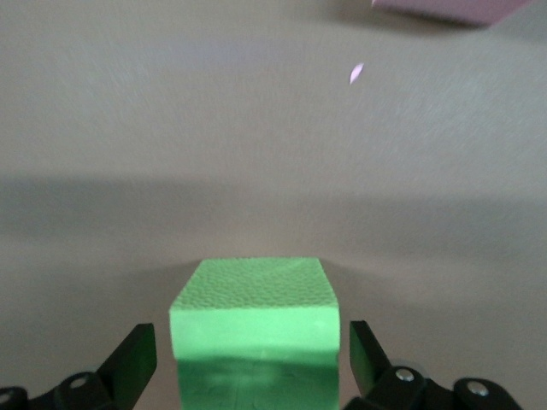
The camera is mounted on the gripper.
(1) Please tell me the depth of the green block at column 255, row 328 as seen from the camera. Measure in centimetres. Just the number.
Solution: 11.4
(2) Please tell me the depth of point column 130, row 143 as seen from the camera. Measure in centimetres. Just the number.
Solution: 16.7
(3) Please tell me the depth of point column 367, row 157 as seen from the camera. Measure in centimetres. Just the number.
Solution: 16.7
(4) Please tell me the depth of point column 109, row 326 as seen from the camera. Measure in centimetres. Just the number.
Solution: 18.4
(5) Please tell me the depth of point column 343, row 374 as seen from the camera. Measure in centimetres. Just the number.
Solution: 19.0
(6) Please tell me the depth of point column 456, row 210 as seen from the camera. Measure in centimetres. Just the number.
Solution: 17.2
